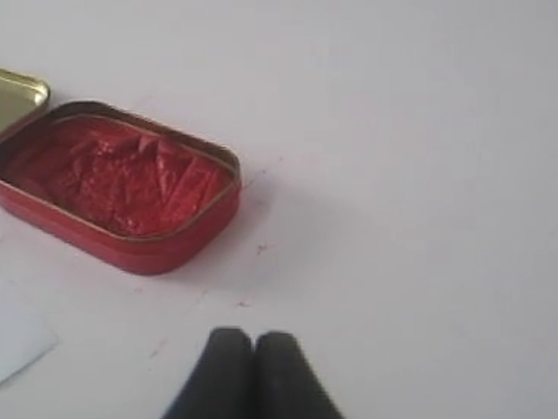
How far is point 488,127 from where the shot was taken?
0.430 metres

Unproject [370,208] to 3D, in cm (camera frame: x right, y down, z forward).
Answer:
(4.6, 0.0, 38.2)

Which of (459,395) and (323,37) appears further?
(323,37)

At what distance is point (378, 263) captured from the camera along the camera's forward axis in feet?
1.159

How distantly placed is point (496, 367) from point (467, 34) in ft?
0.913

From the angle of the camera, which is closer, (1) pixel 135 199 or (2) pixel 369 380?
(2) pixel 369 380

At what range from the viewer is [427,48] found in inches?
19.83

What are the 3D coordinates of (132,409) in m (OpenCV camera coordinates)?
(-0.058, 0.078, 0.298)

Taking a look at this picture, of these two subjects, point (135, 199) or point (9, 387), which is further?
point (135, 199)

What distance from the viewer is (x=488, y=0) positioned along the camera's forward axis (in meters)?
0.551

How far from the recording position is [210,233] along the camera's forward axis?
366 millimetres

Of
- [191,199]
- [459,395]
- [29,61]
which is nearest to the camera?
[459,395]

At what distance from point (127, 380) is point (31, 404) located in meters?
0.039

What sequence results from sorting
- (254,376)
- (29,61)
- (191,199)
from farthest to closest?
1. (29,61)
2. (191,199)
3. (254,376)

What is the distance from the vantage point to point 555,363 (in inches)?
12.06

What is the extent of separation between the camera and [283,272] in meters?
0.351

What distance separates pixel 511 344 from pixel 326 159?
0.148 meters

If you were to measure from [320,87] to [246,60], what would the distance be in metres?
0.062

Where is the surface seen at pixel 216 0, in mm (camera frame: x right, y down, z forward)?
(-49, -162, 579)

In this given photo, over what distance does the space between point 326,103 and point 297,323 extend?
0.175 metres

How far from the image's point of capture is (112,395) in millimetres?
304

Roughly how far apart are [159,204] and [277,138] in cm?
8.8

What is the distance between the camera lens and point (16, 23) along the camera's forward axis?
0.568 meters
